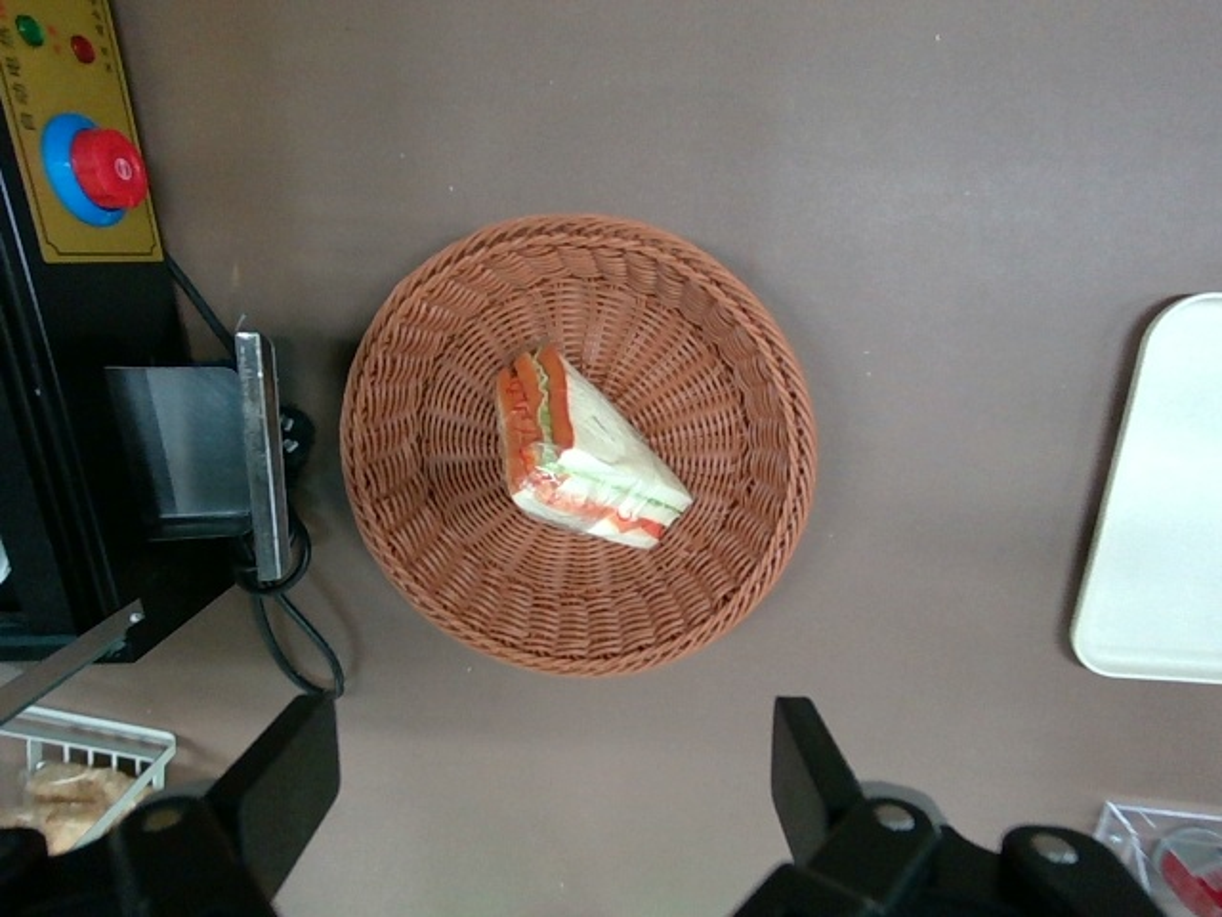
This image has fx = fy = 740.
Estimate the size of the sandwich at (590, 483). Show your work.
Real size ≈ 14.8 cm
Edge pixels: (498, 382), (650, 548)
Apparent size = √((650 − 498)² + (548 − 382)²) = 225 px
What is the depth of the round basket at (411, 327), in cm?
46.0
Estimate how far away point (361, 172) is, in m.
0.470
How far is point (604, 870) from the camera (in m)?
0.616
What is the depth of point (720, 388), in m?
0.483
